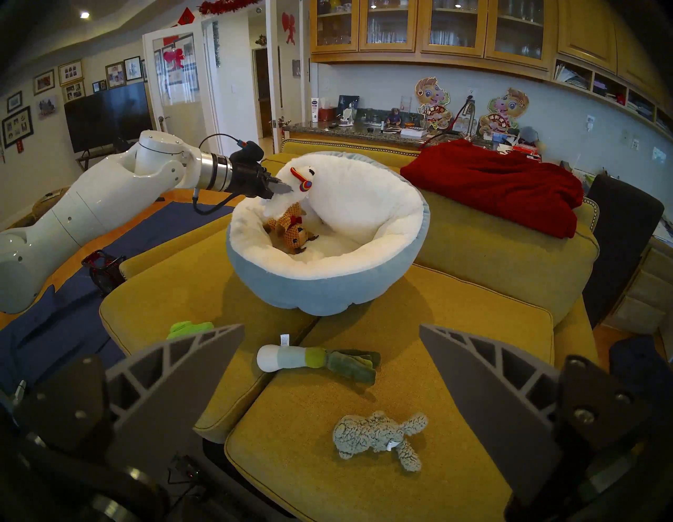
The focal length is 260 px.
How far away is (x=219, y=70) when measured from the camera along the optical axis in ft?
9.629

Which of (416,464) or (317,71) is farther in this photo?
(317,71)

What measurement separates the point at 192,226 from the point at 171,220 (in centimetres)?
31.3

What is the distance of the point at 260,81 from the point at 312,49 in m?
2.530

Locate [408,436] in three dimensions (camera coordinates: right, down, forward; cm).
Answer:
(13.1, 30.5, 40.4)

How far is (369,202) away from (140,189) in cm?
45.8

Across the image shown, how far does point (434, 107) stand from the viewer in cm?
187.6

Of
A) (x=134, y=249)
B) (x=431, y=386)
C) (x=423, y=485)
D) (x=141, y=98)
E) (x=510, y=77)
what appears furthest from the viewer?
(x=141, y=98)

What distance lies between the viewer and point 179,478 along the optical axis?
2.339 feet

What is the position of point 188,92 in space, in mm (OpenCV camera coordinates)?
(-1869, -2165, 2965)

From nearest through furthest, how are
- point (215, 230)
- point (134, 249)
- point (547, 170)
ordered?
point (547, 170)
point (215, 230)
point (134, 249)

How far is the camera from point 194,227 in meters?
2.377

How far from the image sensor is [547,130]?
153.1 centimetres

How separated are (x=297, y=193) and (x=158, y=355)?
59.8 cm

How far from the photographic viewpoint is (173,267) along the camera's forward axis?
778 mm

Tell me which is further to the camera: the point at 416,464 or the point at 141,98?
the point at 141,98

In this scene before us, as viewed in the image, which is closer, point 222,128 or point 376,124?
point 376,124

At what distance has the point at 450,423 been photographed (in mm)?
416

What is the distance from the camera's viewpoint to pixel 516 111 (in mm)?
1594

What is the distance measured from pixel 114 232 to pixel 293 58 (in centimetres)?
242.0

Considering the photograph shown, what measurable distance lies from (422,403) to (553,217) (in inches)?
24.14

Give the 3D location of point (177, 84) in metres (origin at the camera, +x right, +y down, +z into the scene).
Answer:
(-2.012, -2.274, 2.897)

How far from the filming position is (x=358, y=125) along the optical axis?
6.371 ft
